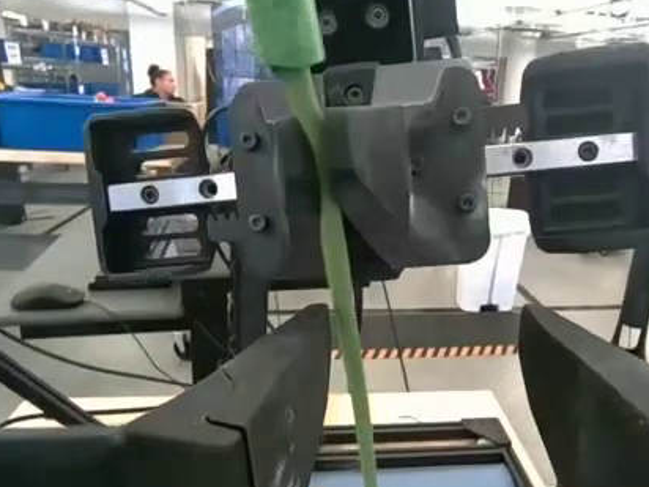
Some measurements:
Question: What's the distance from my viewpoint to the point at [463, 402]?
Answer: Around 83.1 centimeters

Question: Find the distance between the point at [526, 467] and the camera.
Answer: Around 68.1 centimeters

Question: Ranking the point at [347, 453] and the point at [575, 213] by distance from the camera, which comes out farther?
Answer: The point at [347, 453]

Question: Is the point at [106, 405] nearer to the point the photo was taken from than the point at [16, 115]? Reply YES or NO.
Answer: YES

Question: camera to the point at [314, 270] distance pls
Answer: Around 15.0 centimeters

